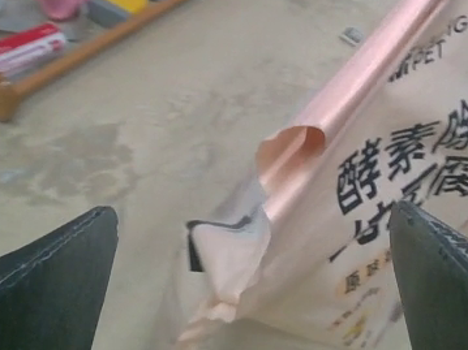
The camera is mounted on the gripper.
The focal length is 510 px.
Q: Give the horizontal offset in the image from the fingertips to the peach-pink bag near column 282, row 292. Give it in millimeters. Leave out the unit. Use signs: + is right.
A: 9
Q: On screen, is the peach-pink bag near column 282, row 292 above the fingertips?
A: no
